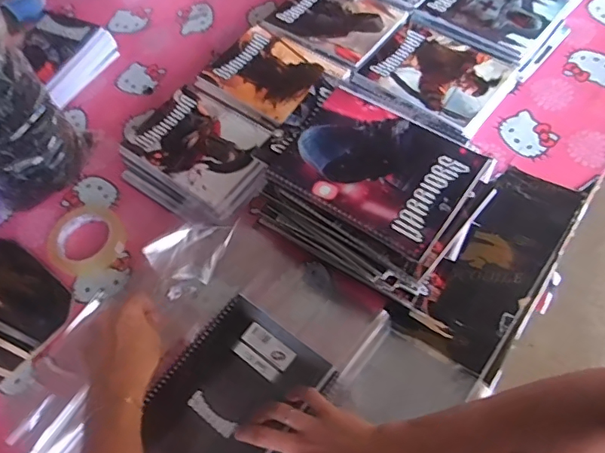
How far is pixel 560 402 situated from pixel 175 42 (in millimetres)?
878

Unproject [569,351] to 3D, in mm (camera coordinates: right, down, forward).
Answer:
(802, 375, 1491)

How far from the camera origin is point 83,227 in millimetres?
771

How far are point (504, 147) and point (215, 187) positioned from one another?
44.2 centimetres

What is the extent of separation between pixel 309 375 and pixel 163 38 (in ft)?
2.40

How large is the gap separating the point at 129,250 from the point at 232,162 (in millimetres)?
198

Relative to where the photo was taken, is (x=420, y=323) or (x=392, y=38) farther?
(x=392, y=38)

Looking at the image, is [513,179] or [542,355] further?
[542,355]

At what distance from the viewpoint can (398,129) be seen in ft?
1.91

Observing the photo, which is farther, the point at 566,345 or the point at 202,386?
the point at 566,345

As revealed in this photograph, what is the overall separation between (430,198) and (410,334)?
0.20m

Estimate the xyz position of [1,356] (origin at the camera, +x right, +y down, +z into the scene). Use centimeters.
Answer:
(-38.3, 16.6, 65.9)

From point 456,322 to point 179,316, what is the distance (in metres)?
0.39

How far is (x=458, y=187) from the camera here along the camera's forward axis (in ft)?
1.76

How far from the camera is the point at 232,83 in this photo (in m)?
0.84

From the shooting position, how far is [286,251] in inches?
28.11

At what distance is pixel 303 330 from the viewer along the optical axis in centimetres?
68.2

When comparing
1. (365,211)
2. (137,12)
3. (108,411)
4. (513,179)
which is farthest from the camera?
(137,12)

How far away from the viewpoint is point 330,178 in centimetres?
56.1

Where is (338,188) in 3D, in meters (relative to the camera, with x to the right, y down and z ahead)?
(0.039, -0.041, 0.549)

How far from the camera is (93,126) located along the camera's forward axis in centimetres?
88.5

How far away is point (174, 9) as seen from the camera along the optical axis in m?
1.03

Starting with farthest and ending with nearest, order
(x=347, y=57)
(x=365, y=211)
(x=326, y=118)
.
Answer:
1. (x=347, y=57)
2. (x=326, y=118)
3. (x=365, y=211)
